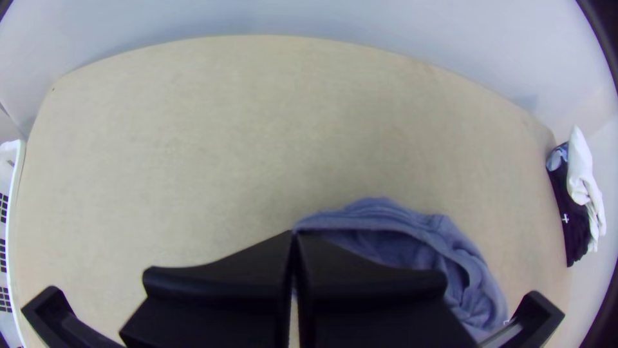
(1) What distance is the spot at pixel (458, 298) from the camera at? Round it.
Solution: 0.13 meters.
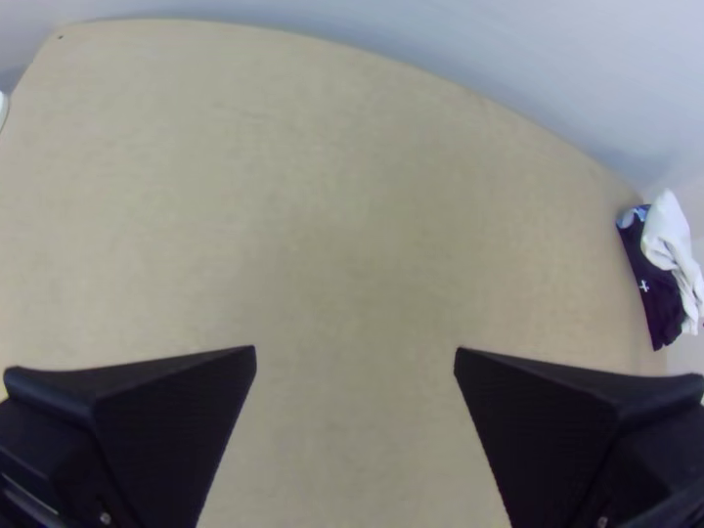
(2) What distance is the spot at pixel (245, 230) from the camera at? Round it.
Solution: 0.26 meters.
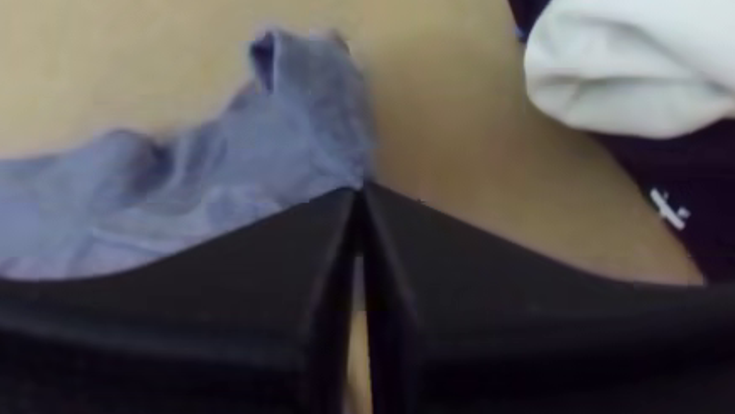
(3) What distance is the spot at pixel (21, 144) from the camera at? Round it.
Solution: 0.31 meters.
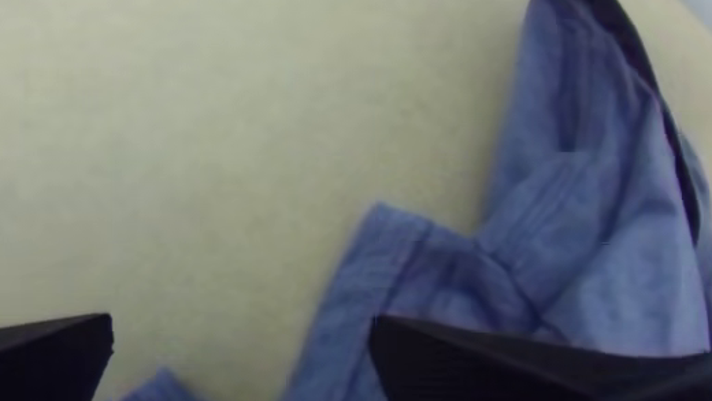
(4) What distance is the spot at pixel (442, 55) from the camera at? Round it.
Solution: 0.22 meters.
